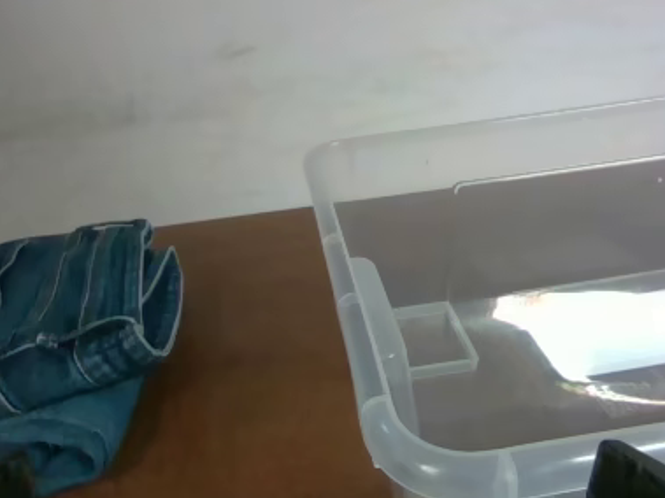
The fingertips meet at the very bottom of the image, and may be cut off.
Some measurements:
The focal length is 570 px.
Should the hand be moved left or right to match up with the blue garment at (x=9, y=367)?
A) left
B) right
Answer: A)
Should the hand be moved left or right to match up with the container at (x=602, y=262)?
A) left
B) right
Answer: B)
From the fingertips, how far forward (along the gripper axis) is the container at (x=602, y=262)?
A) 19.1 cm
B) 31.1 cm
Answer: B)
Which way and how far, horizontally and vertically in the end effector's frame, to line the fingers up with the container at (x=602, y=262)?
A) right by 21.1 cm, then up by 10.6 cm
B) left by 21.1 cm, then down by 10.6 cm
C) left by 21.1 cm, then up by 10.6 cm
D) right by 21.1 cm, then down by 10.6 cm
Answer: D)
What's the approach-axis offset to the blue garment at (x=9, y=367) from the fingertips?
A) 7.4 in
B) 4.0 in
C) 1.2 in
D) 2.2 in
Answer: A)
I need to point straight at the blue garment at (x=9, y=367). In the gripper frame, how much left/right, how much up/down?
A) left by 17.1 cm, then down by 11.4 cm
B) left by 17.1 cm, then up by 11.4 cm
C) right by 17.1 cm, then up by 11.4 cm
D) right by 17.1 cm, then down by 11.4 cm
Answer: A)
